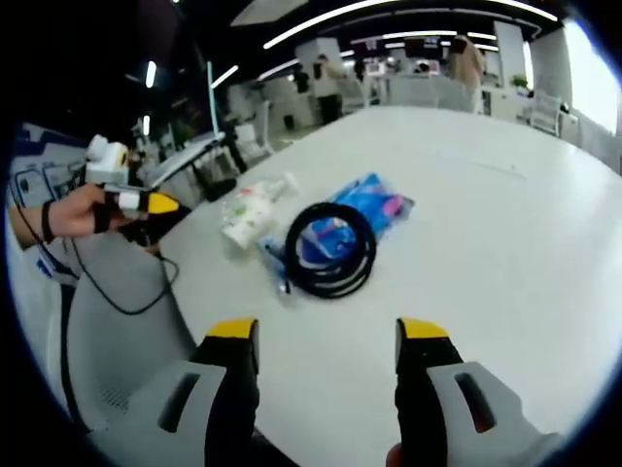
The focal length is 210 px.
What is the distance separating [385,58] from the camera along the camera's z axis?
241.9cm

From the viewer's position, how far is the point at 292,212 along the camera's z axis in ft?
1.189

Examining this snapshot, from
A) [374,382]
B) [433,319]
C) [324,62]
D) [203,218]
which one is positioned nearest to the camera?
[374,382]

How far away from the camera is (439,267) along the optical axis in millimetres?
206

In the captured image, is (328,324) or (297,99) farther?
(297,99)

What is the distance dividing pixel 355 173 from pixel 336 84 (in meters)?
2.941

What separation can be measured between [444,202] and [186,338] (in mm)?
452

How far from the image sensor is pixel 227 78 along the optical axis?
10.400 ft

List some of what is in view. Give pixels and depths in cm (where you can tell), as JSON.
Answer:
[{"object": "packet", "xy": [364, 209]}, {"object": "cable", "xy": [330, 248]}, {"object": "cup", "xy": [242, 218], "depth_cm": 29.1}]

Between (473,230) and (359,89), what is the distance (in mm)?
2939

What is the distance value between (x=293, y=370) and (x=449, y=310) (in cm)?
16.4

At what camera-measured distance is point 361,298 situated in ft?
0.681

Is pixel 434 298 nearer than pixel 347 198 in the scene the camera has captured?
Yes

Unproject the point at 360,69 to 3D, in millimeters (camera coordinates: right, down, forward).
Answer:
(586, -2341, 2345)

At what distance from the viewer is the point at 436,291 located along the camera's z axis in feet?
0.608

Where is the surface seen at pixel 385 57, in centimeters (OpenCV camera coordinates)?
(107.2, -281.0, 241.1)

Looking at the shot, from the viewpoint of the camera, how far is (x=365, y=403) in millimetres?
124

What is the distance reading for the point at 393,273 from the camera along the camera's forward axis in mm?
219
